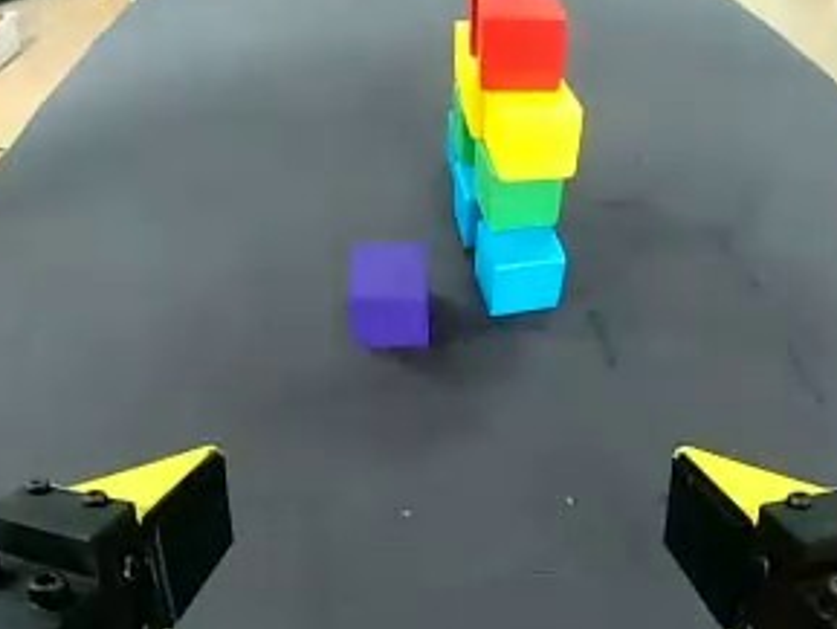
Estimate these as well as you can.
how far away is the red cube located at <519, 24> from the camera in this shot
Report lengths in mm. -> ~205 mm
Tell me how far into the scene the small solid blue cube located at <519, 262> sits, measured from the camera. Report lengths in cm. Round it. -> ~24 cm
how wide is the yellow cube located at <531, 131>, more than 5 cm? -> No
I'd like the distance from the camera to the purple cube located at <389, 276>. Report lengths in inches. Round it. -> ~9 in
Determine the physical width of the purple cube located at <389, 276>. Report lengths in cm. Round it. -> ~3 cm
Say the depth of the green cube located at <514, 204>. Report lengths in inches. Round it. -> ~9 in
